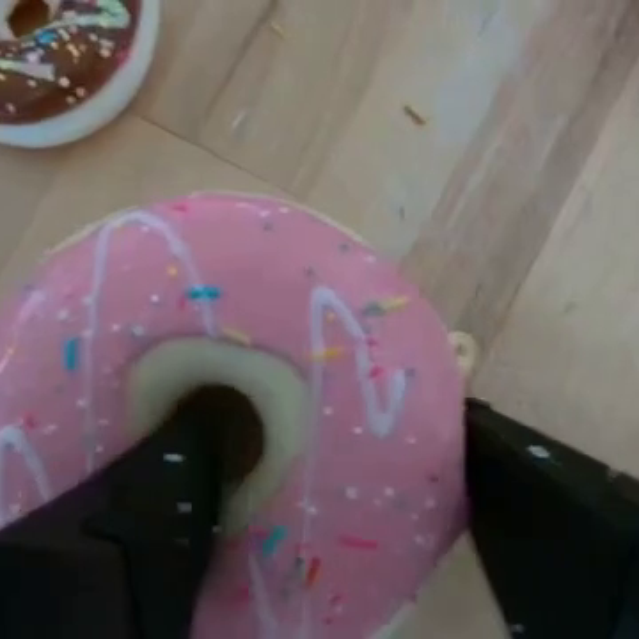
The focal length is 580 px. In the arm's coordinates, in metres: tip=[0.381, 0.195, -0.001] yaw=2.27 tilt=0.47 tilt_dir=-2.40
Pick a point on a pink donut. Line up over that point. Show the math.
Pink donut: at (224, 409)
Spot straight below the gripper: (335, 420)
Offset right in the picture ≈ -0.019 m
Offset up in the picture ≈ 0.003 m
Picture right, in the arm's axes = (cos(yaw), sin(yaw)) = (cos(2.27), sin(2.27)) = (-0.644, 0.765)
Picture up, in the arm's axes = (-sin(yaw), cos(yaw)) = (-0.765, -0.644)
Move = offset right × picture right + offset up × picture up = -0.019 × (-0.644, 0.765) + 0.003 × (-0.765, -0.644) = (0.010, -0.016) m
Goal = tip + move = (0.381, 0.195) + (0.010, -0.016) = (0.391, 0.179) m
Length of the move = √(0.010² + (-0.016)²) = 0.019 m
Lined up already (within 0.02 m)? 0.019 < 0.02, so yes
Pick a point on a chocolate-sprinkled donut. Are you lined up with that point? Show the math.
Chocolate-sprinkled donut: at (29, 52)
Spot straight below the gripper: (335, 420)
Offset right in the picture ≈ -0.054 m
Offset up in the picture ≈ 0.063 m
Picture right, in the arm's axes = (cos(yaw), sin(yaw)) = (cos(2.27), sin(2.27)) = (-0.644, 0.765)
Picture up, in the arm's axes = (-sin(yaw), cos(yaw)) = (-0.765, -0.644)
Move = offset right × picture right + offset up × picture up = -0.054 × (-0.644, 0.765) + 0.063 × (-0.765, -0.644) = (-0.013, -0.082) m
Goal = tip + move = (0.381, 0.195) + (-0.013, -0.082) = (0.368, 0.113) m
Length of the move = √((-0.013)² + (-0.082)²) = 0.083 m
Lined up (within 0.02 m)? 0.083 ≥ 0.02, so no
